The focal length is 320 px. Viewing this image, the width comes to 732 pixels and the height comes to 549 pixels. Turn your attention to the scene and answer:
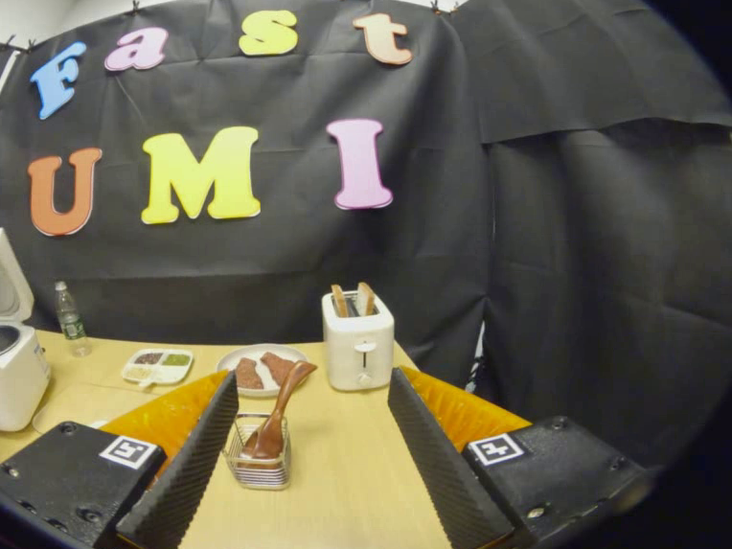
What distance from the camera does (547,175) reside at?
2.329 ft

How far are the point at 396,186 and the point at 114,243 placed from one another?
2.845 feet

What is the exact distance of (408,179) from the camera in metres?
0.895

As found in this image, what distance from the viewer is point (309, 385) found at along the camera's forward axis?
0.578 metres

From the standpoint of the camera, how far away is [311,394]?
547 mm

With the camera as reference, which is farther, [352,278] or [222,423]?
[352,278]

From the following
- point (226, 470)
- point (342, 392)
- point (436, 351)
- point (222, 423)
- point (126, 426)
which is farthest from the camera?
point (436, 351)

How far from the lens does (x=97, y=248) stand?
0.655m

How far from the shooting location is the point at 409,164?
0.884 metres

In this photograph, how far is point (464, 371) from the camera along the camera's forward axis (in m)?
1.121

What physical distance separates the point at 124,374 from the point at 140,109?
85.4 cm

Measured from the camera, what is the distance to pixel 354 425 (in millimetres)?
459

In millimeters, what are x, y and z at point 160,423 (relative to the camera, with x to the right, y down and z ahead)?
(-70, 65, 81)

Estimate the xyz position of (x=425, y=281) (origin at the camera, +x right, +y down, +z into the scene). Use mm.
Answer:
(194, 26, 983)

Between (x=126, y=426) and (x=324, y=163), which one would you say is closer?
(x=126, y=426)

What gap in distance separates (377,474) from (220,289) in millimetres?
678

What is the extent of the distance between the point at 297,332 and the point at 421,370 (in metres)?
0.510

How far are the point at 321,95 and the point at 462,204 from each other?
1.904 ft

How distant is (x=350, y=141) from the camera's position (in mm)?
810

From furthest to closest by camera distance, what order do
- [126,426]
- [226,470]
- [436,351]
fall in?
[436,351]
[226,470]
[126,426]

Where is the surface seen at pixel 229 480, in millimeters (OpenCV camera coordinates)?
(-168, 336, 309)

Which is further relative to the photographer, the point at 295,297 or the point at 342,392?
the point at 295,297

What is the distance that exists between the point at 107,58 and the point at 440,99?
1.163m
